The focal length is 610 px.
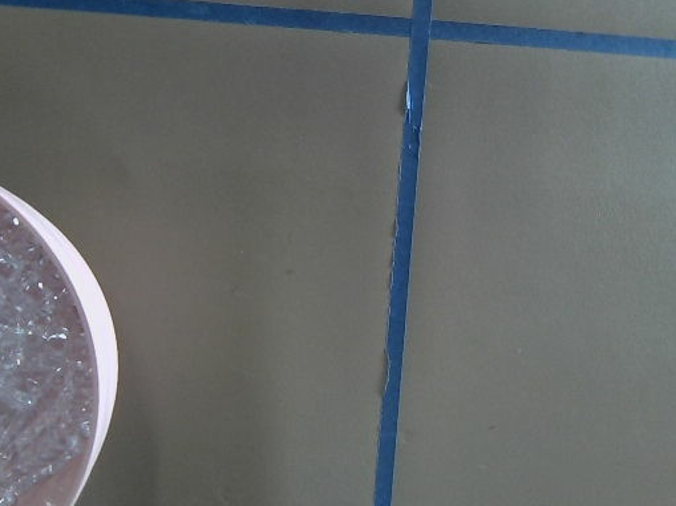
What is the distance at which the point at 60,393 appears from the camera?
31.0cm

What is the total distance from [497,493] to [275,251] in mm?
190

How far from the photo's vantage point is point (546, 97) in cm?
34.0

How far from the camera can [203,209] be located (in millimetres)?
345

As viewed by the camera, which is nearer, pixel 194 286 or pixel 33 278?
pixel 33 278

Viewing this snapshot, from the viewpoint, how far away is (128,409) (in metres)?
0.351

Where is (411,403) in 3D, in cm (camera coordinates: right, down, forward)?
(4.2, 8.6, 34.9)

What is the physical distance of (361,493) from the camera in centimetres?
35.1

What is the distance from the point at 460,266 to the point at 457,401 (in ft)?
0.256

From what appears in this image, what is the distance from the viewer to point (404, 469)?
1.150ft

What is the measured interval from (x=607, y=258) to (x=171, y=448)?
0.889 ft

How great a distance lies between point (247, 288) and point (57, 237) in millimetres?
105

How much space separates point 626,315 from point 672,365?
0.041m

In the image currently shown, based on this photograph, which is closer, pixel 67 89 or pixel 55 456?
pixel 55 456

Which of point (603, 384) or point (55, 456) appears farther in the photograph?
point (603, 384)

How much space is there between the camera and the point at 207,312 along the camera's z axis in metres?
0.348

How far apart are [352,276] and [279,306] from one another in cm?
4.4

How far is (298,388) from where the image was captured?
0.349 metres

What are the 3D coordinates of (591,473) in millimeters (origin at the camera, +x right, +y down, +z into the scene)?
(148, 129, 349)

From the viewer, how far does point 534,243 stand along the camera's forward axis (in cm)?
34.4

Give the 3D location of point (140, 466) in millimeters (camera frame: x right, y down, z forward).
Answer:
(-113, 122, 352)
